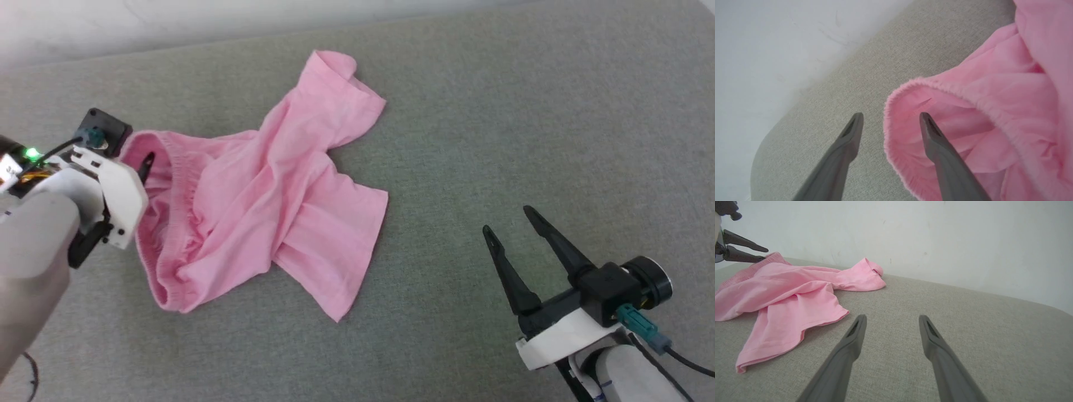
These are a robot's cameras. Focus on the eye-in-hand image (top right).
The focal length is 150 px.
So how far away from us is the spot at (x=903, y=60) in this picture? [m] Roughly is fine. 0.21 meters.
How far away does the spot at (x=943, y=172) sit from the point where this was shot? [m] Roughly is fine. 0.06 meters.
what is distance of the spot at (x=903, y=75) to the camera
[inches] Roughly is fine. 8 inches.
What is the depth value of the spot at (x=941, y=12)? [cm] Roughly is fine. 22 centimeters.
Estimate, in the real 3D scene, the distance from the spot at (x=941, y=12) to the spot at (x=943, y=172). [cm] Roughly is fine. 23 centimeters.
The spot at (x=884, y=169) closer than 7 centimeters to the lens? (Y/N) N.
